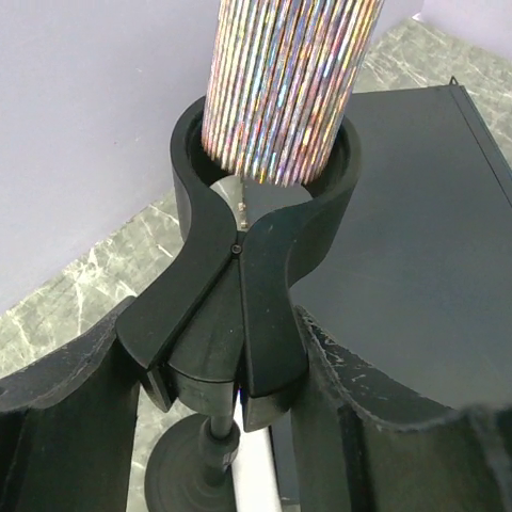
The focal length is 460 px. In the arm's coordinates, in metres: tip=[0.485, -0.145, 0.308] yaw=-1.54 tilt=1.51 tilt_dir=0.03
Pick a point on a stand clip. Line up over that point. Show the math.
Stand clip: at (242, 266)
Where the gripper would land: (221, 312)
Offset right in the picture ~ 0.008 m
Offset up in the picture ~ -0.004 m
Picture right, in the arm's axes = (cos(yaw), sin(yaw)) = (cos(-1.54), sin(-1.54)) = (0.031, -1.000)
Picture up, in the arm's axes = (-sin(yaw), cos(yaw)) = (1.000, 0.031)
Move = offset right * picture right + offset up * picture up = 0.008 * (0.031, -1.000) + (-0.004) * (1.000, 0.031) = (-0.004, -0.008) m
Target = tip + move = (0.485, -0.145) + (-0.004, -0.008) = (0.481, -0.153) m
Length of the move = sqrt((-0.004)**2 + (-0.008)**2) = 0.009 m
Lined up already (within 0.02 m)? 0.009 < 0.02, so yes
